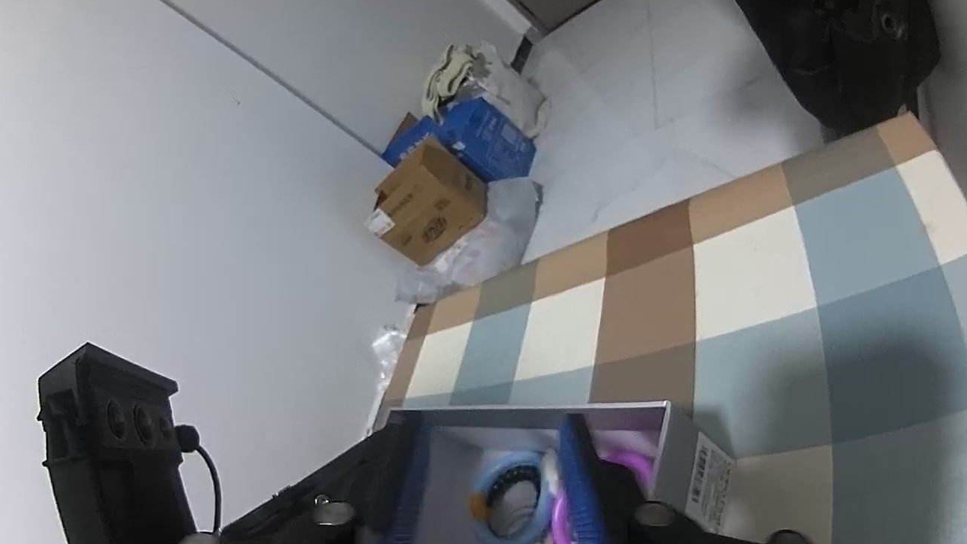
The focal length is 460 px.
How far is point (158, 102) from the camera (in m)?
0.893
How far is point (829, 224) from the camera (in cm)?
17.7
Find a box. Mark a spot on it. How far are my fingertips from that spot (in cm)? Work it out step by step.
Where the fingertips would meet: pixel (498, 432), depth ~ 12.9 cm
Box: pixel (429, 199), depth ~ 115.4 cm
Ahead = object depth - fingertip depth = 115.4 - 12.9 = 102.5 cm
Right of the fingertips ~ -16.9 cm
Down from the fingertips ~ -31.0 cm
Distance = sqrt(ahead**2 + right**2 + down**2) = sqrt(102.5**2 + (-16.9)**2 + (-31.0)**2) = 108.4 cm
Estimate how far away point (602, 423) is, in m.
0.169
